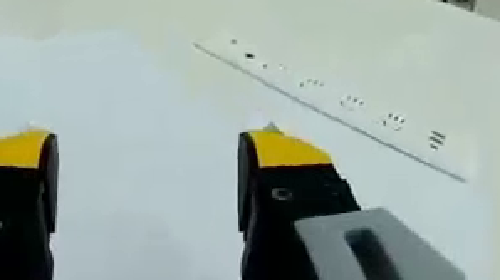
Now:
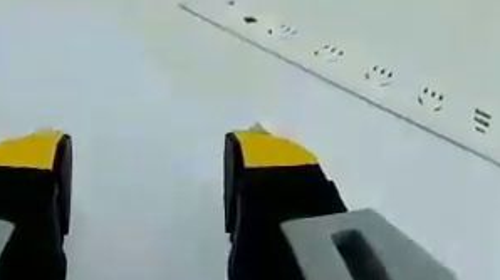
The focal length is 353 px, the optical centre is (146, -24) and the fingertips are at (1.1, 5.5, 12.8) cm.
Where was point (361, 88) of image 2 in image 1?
[336, 112]
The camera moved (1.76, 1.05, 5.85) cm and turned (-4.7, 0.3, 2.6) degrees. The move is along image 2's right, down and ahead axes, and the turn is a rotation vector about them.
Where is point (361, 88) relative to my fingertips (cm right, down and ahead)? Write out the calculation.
Match in image 1: (336, 112)
Lens distortion: large, but it mostly cancels out here
Without the rotation = (336, 112) rotated by (4.7, -0.3, -2.6) degrees = (334, 71)
Shift in x = 334 - 361 = -27 px
Pixels from centre = 334 - 146 = 188 px
Depth = (focal length * move right - pixels from centre * move ahead) / shift = (353 * 1.76 - 188 * 5.85) / (-27) = (621.28 - 1099.8) / (-27) = -478.52 / (-27) = 17.7 cm
Right of the camera ≈ 13.0 cm
Down from the camera ≈ 6.8 cm
Offset = (right, down, depth) - fingertips = (13.0, 6.8, 17.7) - (1.1, 5.5, 12.8) = (11.9, 1.3, 4.9) cm
Is that point where the fingertips would close? no
